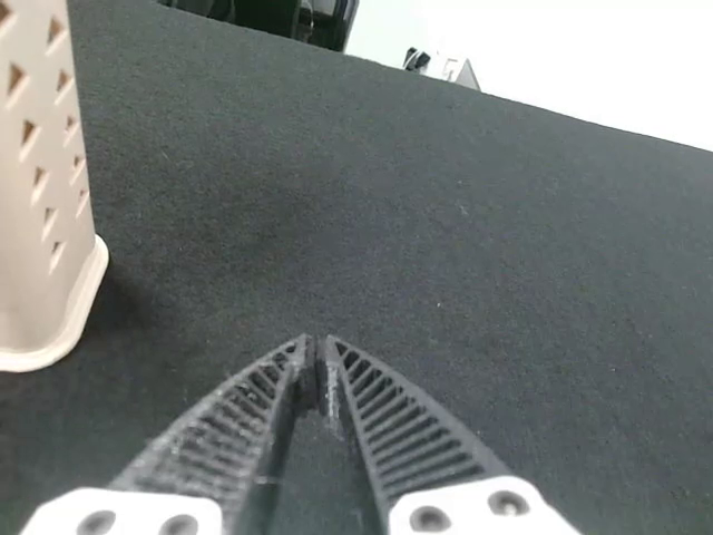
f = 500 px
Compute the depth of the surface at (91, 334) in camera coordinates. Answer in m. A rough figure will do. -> 0.21
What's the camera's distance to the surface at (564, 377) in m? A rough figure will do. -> 0.26
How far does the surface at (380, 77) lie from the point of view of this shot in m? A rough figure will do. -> 0.42
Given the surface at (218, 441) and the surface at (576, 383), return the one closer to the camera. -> surface at (218, 441)
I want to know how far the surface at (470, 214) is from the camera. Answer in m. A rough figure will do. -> 0.33
